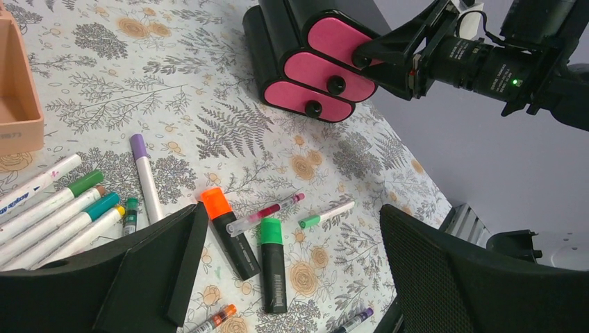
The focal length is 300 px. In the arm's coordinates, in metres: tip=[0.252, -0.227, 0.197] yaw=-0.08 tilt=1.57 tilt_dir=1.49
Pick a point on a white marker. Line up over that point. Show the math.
White marker: at (37, 184)
Going straight down, the gripper lands at: (179, 301)
Offset right in the picture ≈ -0.140 m
Offset up in the picture ≈ 0.067 m
Picture right, in the arm's axes = (cos(yaw), sin(yaw)) = (cos(-0.08), sin(-0.08)) = (0.997, -0.080)
Picture up, in the arm's axes = (-sin(yaw), cos(yaw)) = (0.080, 0.997)
Move = offset right · picture right + offset up · picture up = -0.140 · (0.997, -0.080) + 0.067 · (0.080, 0.997) = (-0.134, 0.078) m
Target = tip + move = (0.252, -0.227) + (-0.134, 0.078) = (0.118, -0.149) m
Distance to move = √((-0.134)² + 0.078²) = 0.155 m
Lined up before the move (within 0.02 m)? 0.155 ≥ 0.02, so no
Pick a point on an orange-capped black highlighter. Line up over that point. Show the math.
Orange-capped black highlighter: at (238, 249)
Going straight down, the gripper lands at: (179, 301)
Offset right in the picture ≈ 0.045 m
Offset up in the picture ≈ 0.056 m
Picture right, in the arm's axes = (cos(yaw), sin(yaw)) = (cos(-0.08), sin(-0.08)) = (0.997, -0.080)
Picture up, in the arm's axes = (-sin(yaw), cos(yaw)) = (0.080, 0.997)
Move = offset right · picture right + offset up · picture up = 0.045 · (0.997, -0.080) + 0.056 · (0.080, 0.997) = (0.049, 0.052) m
Target = tip + move = (0.252, -0.227) + (0.049, 0.052) = (0.301, -0.175) m
Distance to move = √(0.049² + 0.052²) = 0.071 m
Lined up before the move (within 0.02 m)? 0.071 ≥ 0.02, so no
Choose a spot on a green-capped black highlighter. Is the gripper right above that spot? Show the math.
Green-capped black highlighter: at (273, 248)
Going straight down, the gripper lands at: (179, 301)
Offset right in the picture ≈ 0.085 m
Offset up in the picture ≈ 0.067 m
Picture right, in the arm's axes = (cos(yaw), sin(yaw)) = (cos(-0.08), sin(-0.08)) = (0.997, -0.080)
Picture up, in the arm's axes = (-sin(yaw), cos(yaw)) = (0.080, 0.997)
Move = offset right · picture right + offset up · picture up = 0.085 · (0.997, -0.080) + 0.067 · (0.080, 0.997) = (0.090, 0.060) m
Target = tip + move = (0.252, -0.227) + (0.090, 0.060) = (0.342, -0.167) m
Distance to move = √(0.090² + 0.060²) = 0.108 m
Lined up (within 0.02 m)? 0.108 ≥ 0.02, so no
